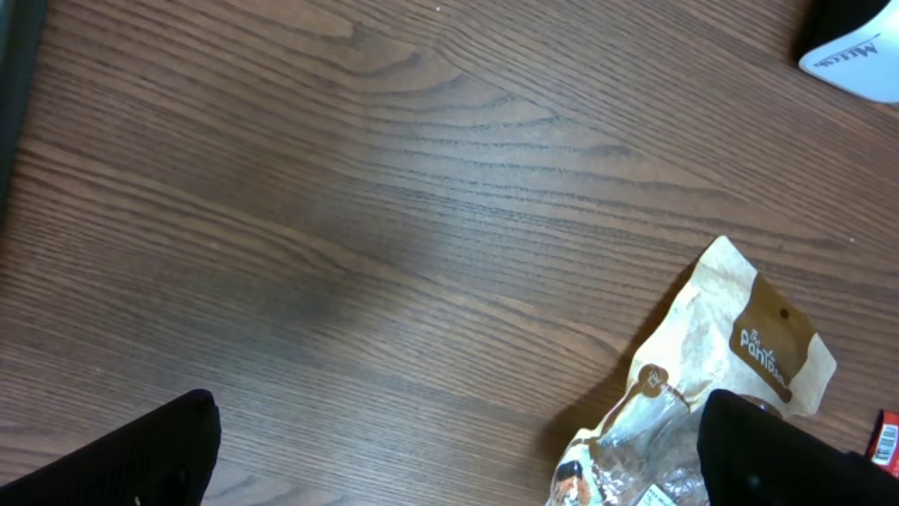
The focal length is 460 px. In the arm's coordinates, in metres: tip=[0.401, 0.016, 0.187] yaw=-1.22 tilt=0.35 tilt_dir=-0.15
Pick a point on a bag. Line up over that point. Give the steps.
Bag: at (738, 353)
Going straight down, the gripper lands at: (396, 262)
Gap right in the picture ≈ 0.249 m
Gap up in the picture ≈ -0.073 m
Picture right, in the arm's axes = (cos(yaw), sin(yaw)) = (cos(-1.22), sin(-1.22)) = (0.344, -0.939)
Picture up, in the arm's axes = (-sin(yaw), cos(yaw)) = (0.939, 0.344)
Move = gap right · picture right + gap up · picture up = 0.249 · (0.344, -0.939) + (-0.073) · (0.939, 0.344) = (0.017, -0.259) m
New position = tip + move = (0.401, 0.016) + (0.017, -0.259) = (0.418, -0.243) m
Distance to move = √(0.017² + (-0.259)²) = 0.260 m
Lined up before moving (within 0.02 m)? 0.260 ≥ 0.02, so no
